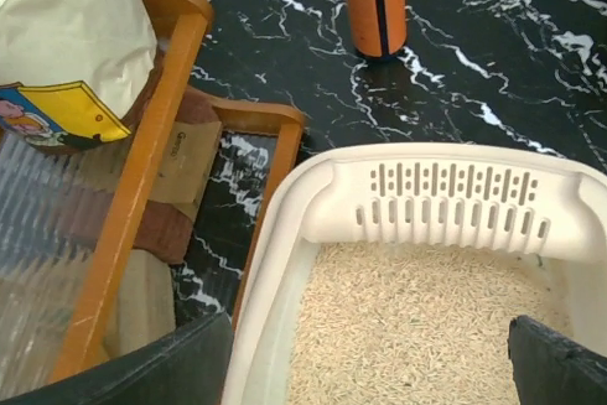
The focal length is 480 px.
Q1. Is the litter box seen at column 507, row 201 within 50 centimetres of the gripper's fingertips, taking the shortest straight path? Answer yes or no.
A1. yes

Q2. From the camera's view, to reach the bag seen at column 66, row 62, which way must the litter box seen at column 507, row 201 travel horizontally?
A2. left

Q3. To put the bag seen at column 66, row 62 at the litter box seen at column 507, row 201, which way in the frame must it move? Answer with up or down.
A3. down

